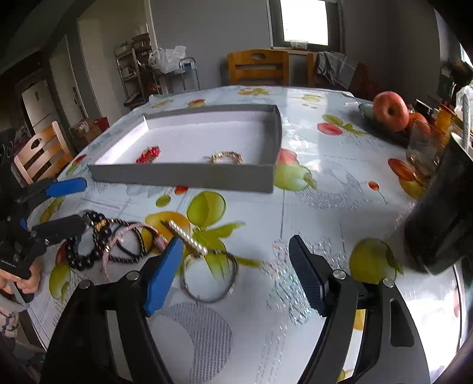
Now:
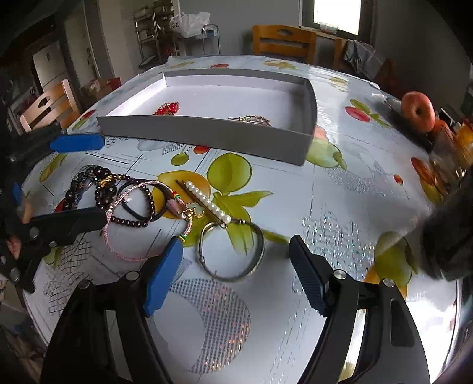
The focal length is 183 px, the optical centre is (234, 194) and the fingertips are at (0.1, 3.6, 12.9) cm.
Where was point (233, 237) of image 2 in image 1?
[211, 265]
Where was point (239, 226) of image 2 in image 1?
[216, 256]
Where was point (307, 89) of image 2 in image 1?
[276, 116]
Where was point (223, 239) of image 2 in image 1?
[203, 268]
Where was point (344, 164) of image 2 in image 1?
[315, 184]
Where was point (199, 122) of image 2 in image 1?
[177, 167]
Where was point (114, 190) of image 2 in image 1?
[109, 232]
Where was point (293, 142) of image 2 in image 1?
[258, 174]
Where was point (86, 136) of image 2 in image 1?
[80, 181]
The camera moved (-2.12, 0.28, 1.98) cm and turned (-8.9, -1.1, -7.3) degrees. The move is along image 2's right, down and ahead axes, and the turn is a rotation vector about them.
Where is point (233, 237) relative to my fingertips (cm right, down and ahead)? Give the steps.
Same point in image 1: (211, 265)
Lens distortion: too large to triangulate
Depth ~ 12.9 cm
Right of the camera = (x - centre x) * depth / focal length = (233 - 234) * 12.9 / 183 = -0.1 cm
Down from the camera = (y - centre y) * depth / focal length = (237 - 194) * 12.9 / 183 = 3.0 cm
From the fingertips = (right, down, depth) - fingertips = (-0.1, 3.0, 12.9) - (0.1, 3.6, 12.9) = (-0.2, -0.6, 0.0) cm
Between the fingers? yes
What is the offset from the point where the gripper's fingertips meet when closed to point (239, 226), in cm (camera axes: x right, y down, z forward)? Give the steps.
Same point in image 1: (216, 256)
Lens distortion: small
Without the rotation = (216, 256) rotated by (8.9, 1.1, 7.3) degrees = (214, 223)
Disparity in x = 214 - 239 = -25 px
Pixels from centre = 214 - 234 = -20 px
Depth = (focal length * move right - pixels from centre * move ahead) / disparity = (183 * (-2.12) - (-20) * 1.98) / (-25) = (-387.96 - (-39.6)) / (-25) = -348.36 / (-25) = 13.9 cm
Right of the camera = (x - centre x) * depth / focal length = (239 - 234) * 13.9 / 183 = 0.4 cm
Down from the camera = (y - centre y) * depth / focal length = (226 - 194) * 13.9 / 183 = 2.4 cm
From the fingertips = (right, down, depth) - fingertips = (0.4, 2.4, 13.9) - (0.1, 3.6, 12.9) = (0.3, -1.2, 1.0) cm
Between the fingers? maybe
